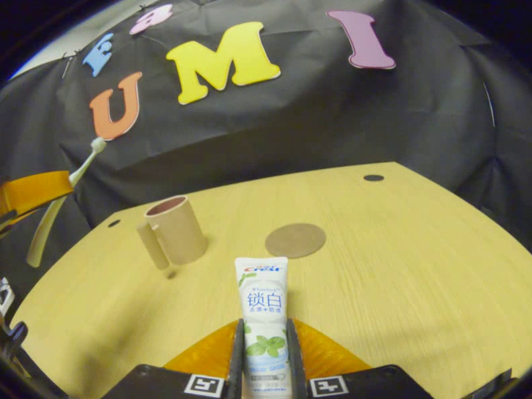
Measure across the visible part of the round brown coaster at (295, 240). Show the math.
True span ~ 9.1 cm
Edge pixels: (266, 248), (325, 233)
Apparent span = sqrt((325 - 266)**2 + (248 - 233)**2) = 61 px
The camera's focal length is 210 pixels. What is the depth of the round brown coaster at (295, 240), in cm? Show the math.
Distance = focal length * true span / apparent span = 210 * 9.1 / 61 = 31.3 cm
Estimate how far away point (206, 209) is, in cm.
51.3
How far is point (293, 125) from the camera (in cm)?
56.4
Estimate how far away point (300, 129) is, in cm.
56.9
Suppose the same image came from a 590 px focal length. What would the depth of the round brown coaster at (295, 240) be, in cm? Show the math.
Distance = focal length * true span / apparent span = 590 * 9.1 / 61 = 88.0 cm
